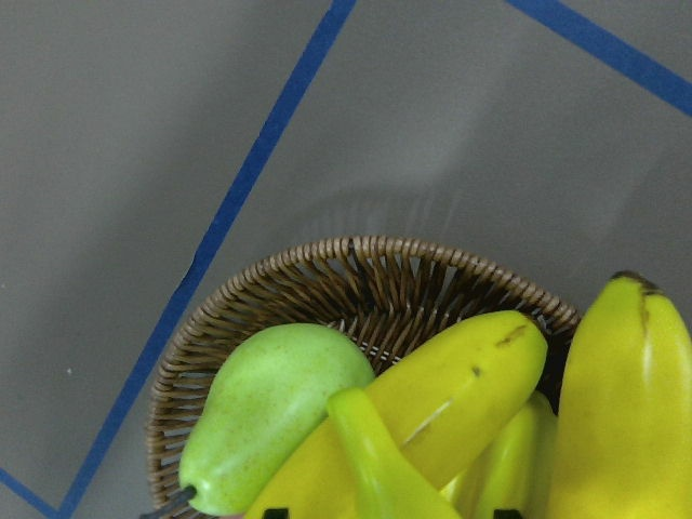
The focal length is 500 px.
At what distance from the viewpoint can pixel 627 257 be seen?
0.700ft

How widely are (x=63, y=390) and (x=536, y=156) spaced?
0.298 meters

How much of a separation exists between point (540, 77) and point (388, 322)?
12.5cm

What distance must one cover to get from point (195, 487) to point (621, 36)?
234 millimetres

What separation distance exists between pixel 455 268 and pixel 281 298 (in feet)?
0.264

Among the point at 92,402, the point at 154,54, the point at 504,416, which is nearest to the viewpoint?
the point at 504,416

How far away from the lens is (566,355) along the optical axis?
0.186 metres

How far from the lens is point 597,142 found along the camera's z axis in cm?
20.7

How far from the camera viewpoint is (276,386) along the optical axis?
190 mm

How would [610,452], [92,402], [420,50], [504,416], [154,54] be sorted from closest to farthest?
[610,452], [504,416], [420,50], [154,54], [92,402]

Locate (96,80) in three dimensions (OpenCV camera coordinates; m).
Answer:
(-0.128, -0.091, 0.255)

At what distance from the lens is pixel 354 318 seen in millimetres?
241

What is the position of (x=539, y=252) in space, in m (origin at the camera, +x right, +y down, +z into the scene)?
(0.085, -0.002, 0.221)

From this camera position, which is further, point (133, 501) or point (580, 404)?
point (133, 501)

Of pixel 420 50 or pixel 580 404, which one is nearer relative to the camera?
pixel 580 404

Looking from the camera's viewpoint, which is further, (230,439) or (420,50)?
(420,50)

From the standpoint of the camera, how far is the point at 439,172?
0.736ft

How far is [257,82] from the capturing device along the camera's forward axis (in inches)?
9.27

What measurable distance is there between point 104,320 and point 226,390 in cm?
12.9

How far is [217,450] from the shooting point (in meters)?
0.177

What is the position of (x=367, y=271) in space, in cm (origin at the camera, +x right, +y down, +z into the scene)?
(0.9, 0.6, 21.1)

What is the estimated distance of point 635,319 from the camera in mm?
150

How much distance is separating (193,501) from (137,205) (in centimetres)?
15.5
